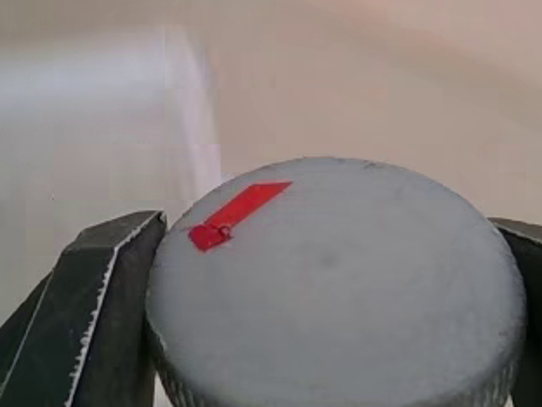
Depth estimate for the lid at x=332, y=312, please. I need it in centimetres. about 8.2 centimetres
What's the camera depth reading for the spot at pixel x=435, y=320, in centimetres? about 8.0 centimetres
From this vantage point, how far off is the spot at pixel x=435, y=402, in centimetres? about 7.2 centimetres
Give me the range from the camera to the spot at pixel x=245, y=404. I need it in centimetres. about 7.3 centimetres
Find out if the spot at pixel x=494, y=265 is farther than 4 centimetres from the camera yes
Would the spot at pixel x=350, y=324 be more than 6 centimetres from the camera in this shot? yes
